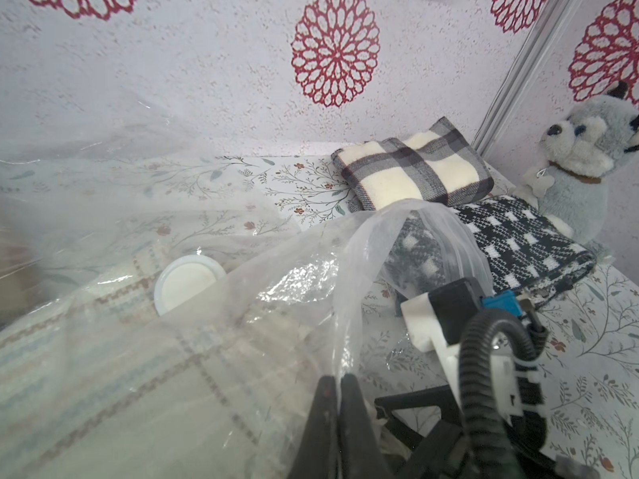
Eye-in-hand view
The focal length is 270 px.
teleop here, will the round white valve cap seen at (188, 282) fit between the pads at 2.5 centimetres open? Write 1 for yes and 0 for no. 0
How far is the cream-and-grey plaid scarf seen at (414, 174) located from the grey plush wolf seen at (581, 165)? Answer in a sentence. Going straight from the cream-and-grey plaid scarf seen at (414, 174) to the grey plush wolf seen at (581, 165) covers 23.9 centimetres.
Between the black-and-white scarf seen at (518, 249) and the cream-and-grey plaid scarf seen at (414, 174), what's closest to the camera? Answer in a sentence. Between the cream-and-grey plaid scarf seen at (414, 174) and the black-and-white scarf seen at (518, 249), the nearer to the camera turns out to be the black-and-white scarf.
What depth does the camera see the grey plush wolf seen at (581, 165) at? Answer in a sentence. From where the picture was taken, the grey plush wolf seen at (581, 165) is about 39.4 centimetres away.
Depth to the round white valve cap seen at (188, 282), please. Answer in a sentence. The depth of the round white valve cap seen at (188, 282) is 25.9 centimetres.
